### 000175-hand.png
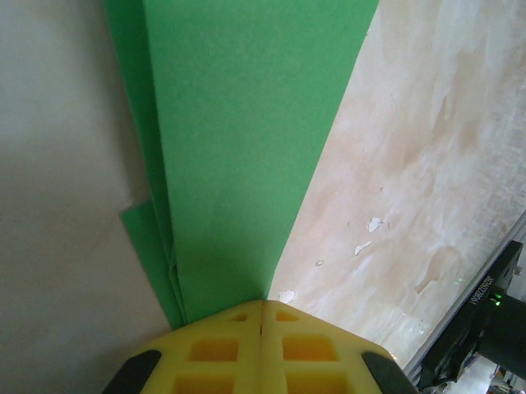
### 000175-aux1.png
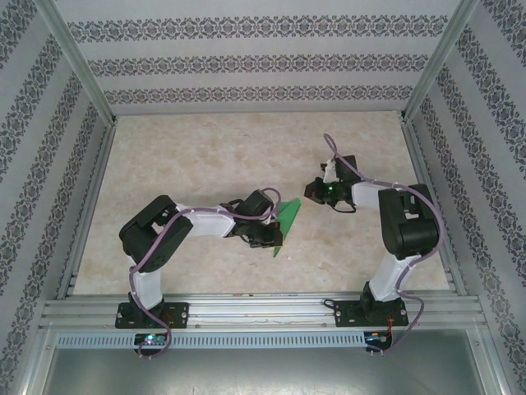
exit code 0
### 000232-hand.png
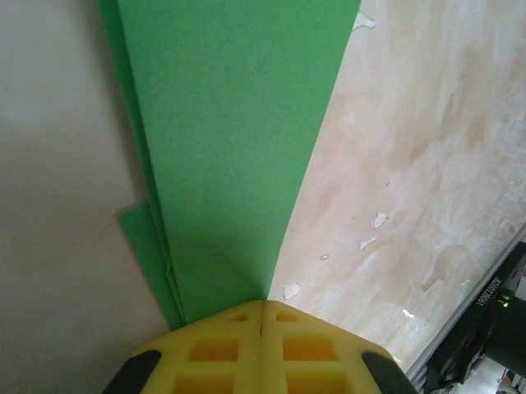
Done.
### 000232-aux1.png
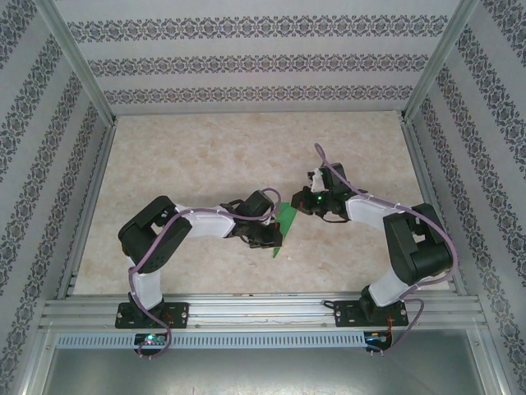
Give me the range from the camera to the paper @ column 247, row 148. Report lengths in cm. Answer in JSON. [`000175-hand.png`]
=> {"estimate_cm": 6.6}
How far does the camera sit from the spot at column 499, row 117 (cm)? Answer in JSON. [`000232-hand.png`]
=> {"estimate_cm": 17.6}
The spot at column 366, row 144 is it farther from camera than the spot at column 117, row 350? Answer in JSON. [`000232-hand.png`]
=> {"estimate": true}
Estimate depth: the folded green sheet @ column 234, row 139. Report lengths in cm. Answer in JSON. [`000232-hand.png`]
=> {"estimate_cm": 6.5}
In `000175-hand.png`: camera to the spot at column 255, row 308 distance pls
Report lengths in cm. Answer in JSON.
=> {"estimate_cm": 8.4}
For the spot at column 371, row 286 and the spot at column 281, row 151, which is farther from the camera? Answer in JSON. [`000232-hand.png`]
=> {"estimate": "spot at column 371, row 286"}
